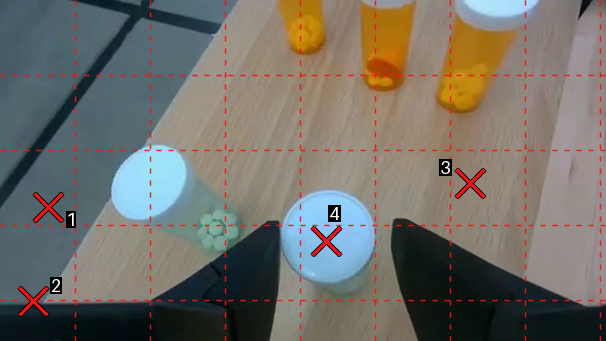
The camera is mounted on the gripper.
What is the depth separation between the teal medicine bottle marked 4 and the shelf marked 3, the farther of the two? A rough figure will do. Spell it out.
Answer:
Six centimetres
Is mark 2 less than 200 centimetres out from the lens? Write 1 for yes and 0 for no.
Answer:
1
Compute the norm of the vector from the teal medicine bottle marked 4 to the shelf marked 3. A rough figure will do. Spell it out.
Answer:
Nine centimetres
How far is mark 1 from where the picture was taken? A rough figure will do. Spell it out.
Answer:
One hundred thirty-four centimetres
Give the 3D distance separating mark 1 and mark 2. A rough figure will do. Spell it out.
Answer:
Thirty-five centimetres
